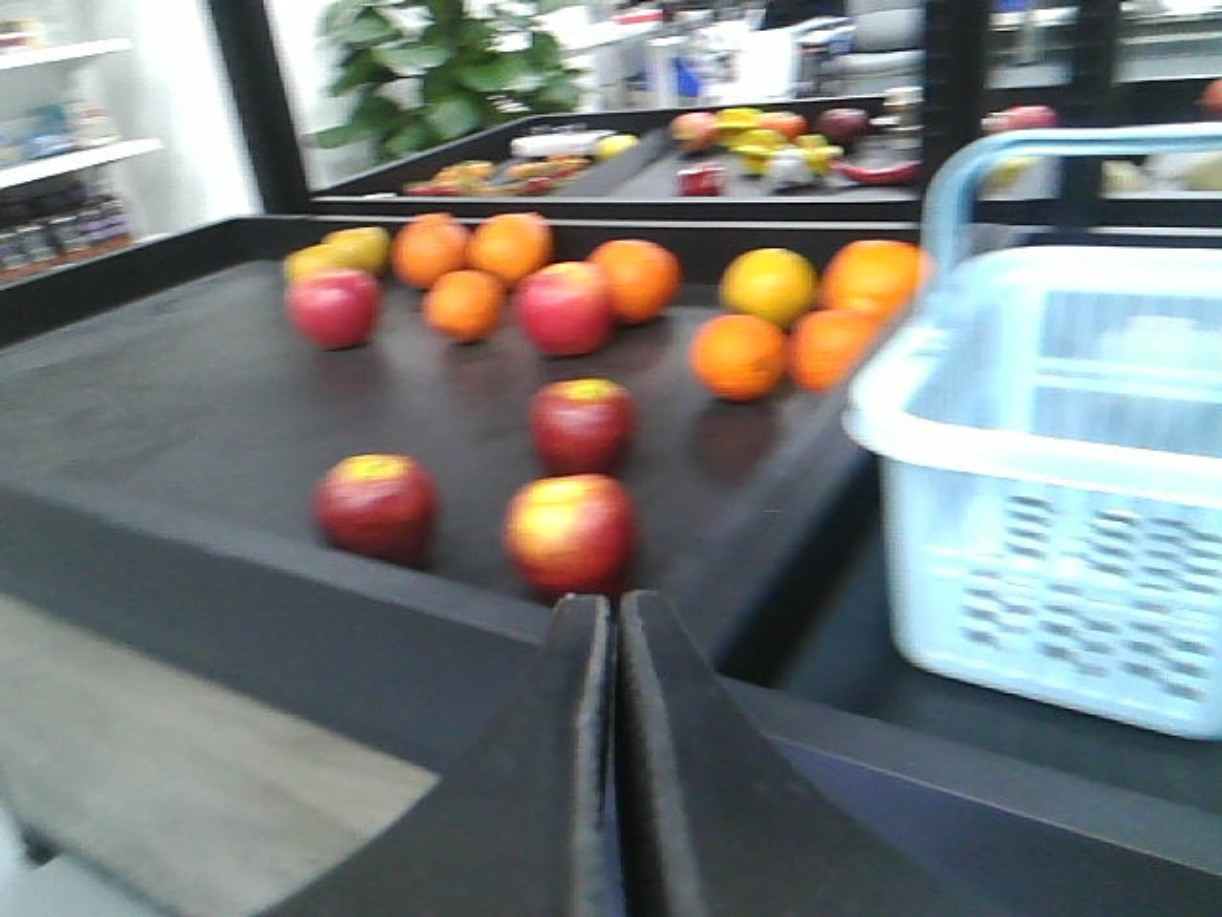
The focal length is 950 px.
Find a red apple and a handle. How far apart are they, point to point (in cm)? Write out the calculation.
Red apple: at (375, 501), depth ≈ 59.2 cm
Handle: at (951, 190), depth ≈ 47.7 cm
Offset across the image ≈ 35.8 cm
Depth offset = 59.2 - 47.7 = 11.5 cm
Distance = √(offset across the image² + depth offset²) = √(35.8² + 11.5²) = 37.6 cm
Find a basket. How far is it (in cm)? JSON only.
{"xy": [1037, 411], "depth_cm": 63.0}
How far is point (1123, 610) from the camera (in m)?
0.404
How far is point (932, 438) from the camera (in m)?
0.395
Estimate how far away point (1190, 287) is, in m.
0.560
